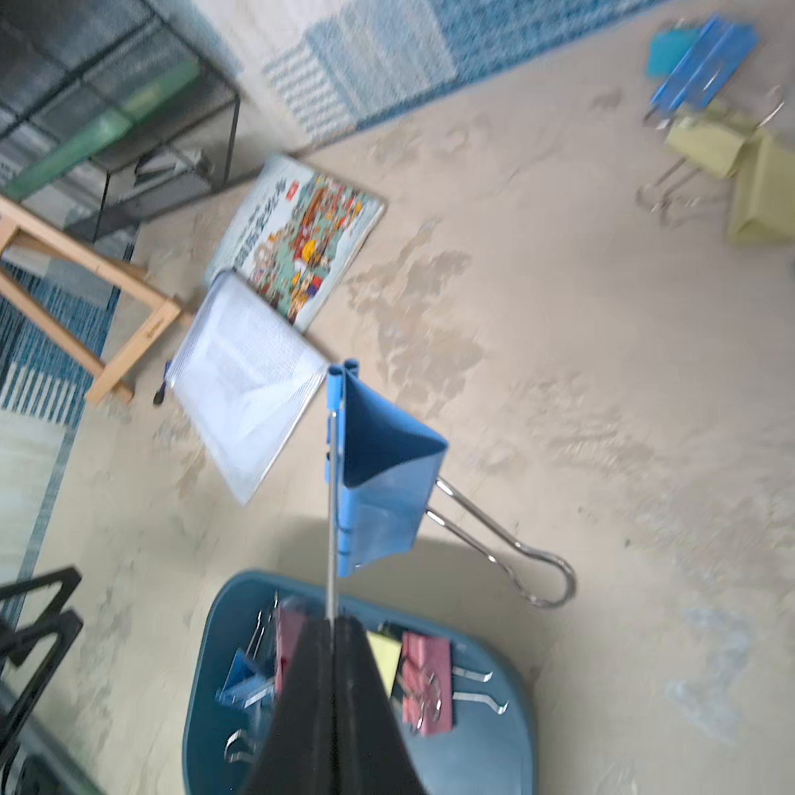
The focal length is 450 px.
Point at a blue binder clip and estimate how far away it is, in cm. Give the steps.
Pixel: (725, 42)
Edges: (681, 59), (721, 90)
Apparent size = sqrt((721 - 681)**2 + (90 - 59)**2) = 51 px
Physical size ~ 3.3 cm
Distance from the camera = focal length * physical size / apparent size = 450 * 3.3 / 51 = 29.1 cm
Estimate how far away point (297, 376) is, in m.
0.465
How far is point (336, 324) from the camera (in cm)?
46.9
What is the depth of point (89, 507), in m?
0.652
